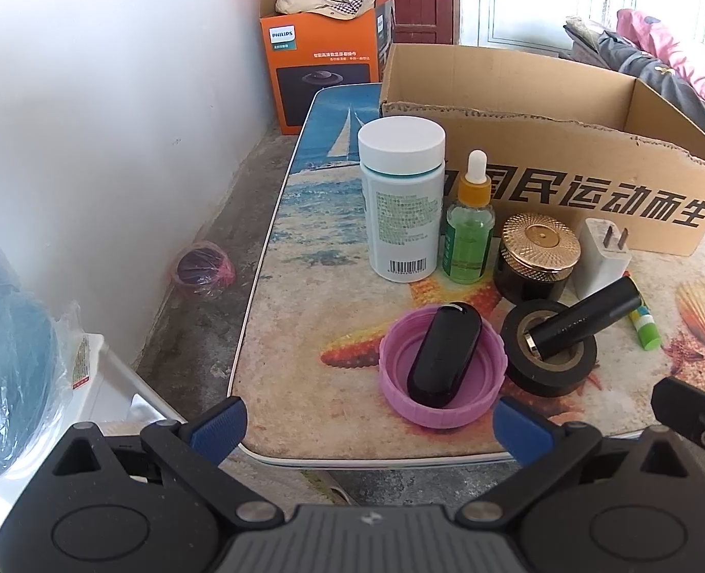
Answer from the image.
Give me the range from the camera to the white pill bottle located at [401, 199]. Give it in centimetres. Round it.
22 cm.

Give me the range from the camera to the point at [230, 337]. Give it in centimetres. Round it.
87 cm.

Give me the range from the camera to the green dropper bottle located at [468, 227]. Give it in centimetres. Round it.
23 cm.

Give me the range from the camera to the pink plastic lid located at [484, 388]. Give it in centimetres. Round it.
20 cm.

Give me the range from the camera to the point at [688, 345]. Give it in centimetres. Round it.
21 cm.

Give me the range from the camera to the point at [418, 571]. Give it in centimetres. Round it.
4 cm.

